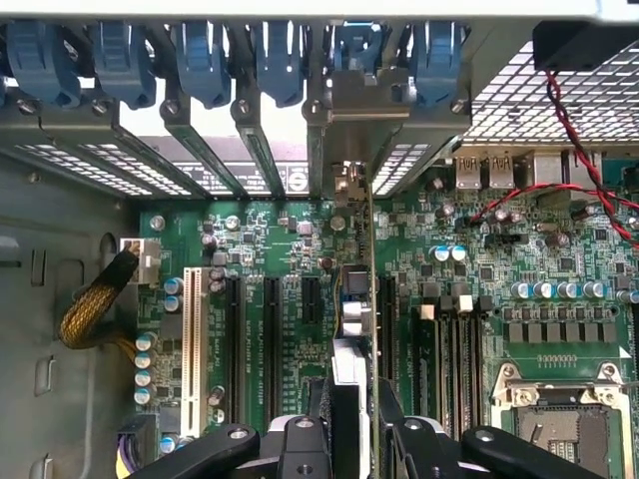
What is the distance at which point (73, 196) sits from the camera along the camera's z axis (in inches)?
6.73

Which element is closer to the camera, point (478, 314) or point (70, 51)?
point (70, 51)

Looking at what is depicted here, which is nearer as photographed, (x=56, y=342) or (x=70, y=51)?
(x=70, y=51)

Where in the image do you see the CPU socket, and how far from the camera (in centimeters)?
[559, 420], 21.1 centimeters

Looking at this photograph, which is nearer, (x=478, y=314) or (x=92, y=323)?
(x=92, y=323)

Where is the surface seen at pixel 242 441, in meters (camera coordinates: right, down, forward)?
(-0.019, 0.050, 0.098)

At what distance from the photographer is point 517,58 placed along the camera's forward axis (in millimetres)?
114

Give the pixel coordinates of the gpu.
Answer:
[351,310]

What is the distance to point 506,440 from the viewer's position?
0.099 metres

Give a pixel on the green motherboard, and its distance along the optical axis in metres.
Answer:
(271,240), 0.219 metres

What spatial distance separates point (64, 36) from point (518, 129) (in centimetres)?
16.8

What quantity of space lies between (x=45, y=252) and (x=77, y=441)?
8.7 centimetres

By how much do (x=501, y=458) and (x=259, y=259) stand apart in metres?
0.154

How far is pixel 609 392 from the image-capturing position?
20.8cm

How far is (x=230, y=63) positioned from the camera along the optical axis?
0.347ft

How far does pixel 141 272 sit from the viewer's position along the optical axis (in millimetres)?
194

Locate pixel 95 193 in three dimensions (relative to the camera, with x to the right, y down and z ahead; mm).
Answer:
(-108, -25, 188)

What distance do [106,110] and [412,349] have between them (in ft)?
0.592

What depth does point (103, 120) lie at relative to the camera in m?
0.111

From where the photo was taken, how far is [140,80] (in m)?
0.100
